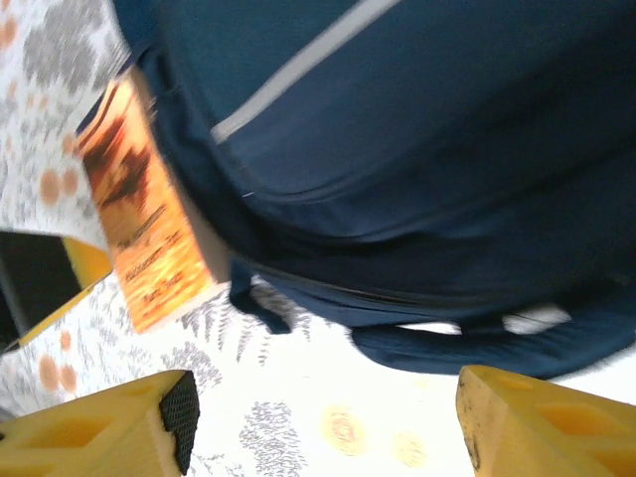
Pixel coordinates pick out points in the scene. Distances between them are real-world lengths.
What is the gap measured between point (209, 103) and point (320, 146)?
0.242 feet

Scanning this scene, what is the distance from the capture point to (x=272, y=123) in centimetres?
17.9

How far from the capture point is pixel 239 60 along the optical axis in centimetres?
18.7

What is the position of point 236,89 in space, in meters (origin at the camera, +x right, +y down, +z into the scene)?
(-0.042, -0.073, 0.190)

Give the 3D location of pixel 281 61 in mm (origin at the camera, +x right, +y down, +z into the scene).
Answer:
(-18, -80, 175)

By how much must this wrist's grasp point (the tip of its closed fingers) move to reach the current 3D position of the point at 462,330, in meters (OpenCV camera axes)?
(0.056, 0.001, 0.062)

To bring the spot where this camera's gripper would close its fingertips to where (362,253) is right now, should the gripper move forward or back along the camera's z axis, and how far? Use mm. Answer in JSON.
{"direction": "forward", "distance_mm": 83}

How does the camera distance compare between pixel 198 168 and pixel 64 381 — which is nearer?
pixel 198 168

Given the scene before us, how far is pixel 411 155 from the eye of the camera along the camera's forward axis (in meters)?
0.158

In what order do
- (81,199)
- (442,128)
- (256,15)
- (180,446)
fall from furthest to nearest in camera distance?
(81,199) → (256,15) → (442,128) → (180,446)

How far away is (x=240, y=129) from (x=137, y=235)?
0.488ft

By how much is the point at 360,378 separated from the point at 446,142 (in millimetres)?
149

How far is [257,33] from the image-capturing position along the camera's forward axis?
182 millimetres

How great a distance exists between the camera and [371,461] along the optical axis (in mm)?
231

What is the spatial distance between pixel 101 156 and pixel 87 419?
0.290 meters

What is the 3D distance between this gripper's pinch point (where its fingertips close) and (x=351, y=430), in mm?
167

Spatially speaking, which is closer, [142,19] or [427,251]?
[427,251]

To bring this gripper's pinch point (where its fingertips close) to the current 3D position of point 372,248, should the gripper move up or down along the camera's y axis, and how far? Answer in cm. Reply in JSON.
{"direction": "up", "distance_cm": 3.1}

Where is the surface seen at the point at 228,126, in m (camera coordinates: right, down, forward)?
(-0.046, -0.056, 0.193)

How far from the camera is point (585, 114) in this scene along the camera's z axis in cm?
13.1

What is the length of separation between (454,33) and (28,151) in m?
0.478

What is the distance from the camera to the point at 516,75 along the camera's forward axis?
0.432 feet

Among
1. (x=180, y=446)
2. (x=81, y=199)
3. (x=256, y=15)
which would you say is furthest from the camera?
(x=81, y=199)

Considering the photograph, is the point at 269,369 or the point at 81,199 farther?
the point at 81,199

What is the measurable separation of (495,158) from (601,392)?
12.0cm

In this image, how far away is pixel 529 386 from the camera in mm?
78

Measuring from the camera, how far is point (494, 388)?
0.076 metres
